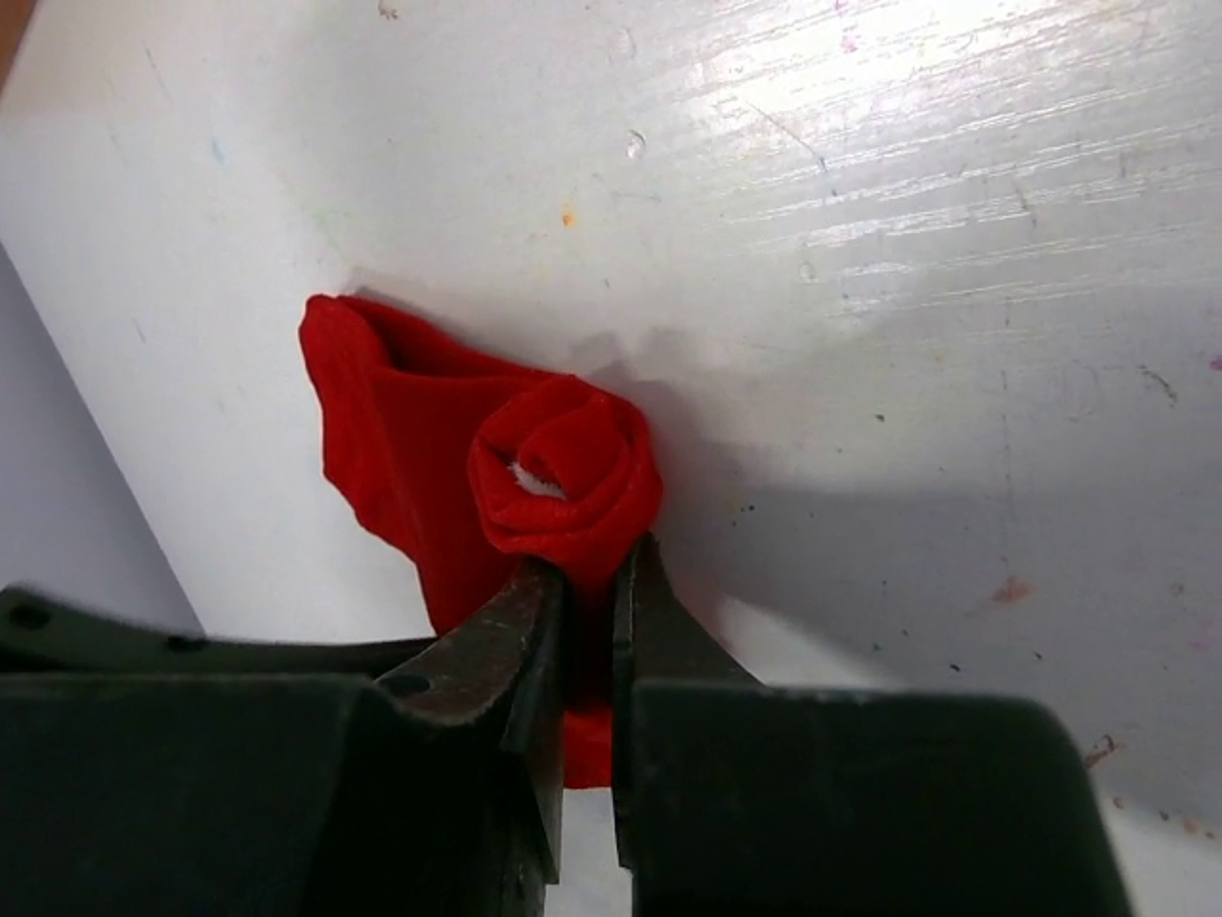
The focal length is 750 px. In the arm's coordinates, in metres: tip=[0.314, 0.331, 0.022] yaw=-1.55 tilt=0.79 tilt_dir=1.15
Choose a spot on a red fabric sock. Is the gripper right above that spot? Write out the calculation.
Red fabric sock: at (440, 425)
Going straight down, the gripper lands at: (635, 523)
Error right in the picture ≈ -0.045 m
Error up in the picture ≈ 0.012 m
Picture right, in the arm's axes = (cos(yaw), sin(yaw)) = (cos(-1.55), sin(-1.55)) = (0.021, -1.000)
Picture up, in the arm's axes = (-sin(yaw), cos(yaw)) = (1.000, 0.021)
Move = error right * picture right + error up * picture up = -0.045 * (0.021, -1.000) + 0.012 * (1.000, 0.021) = (0.011, 0.045) m
Goal = tip + move = (0.314, 0.331) + (0.011, 0.045) = (0.325, 0.376) m
Distance to move = sqrt(0.011^2 + 0.045^2) = 0.046 m
Lined up (within 0.02 m)? 0.046 >= 0.02, so no
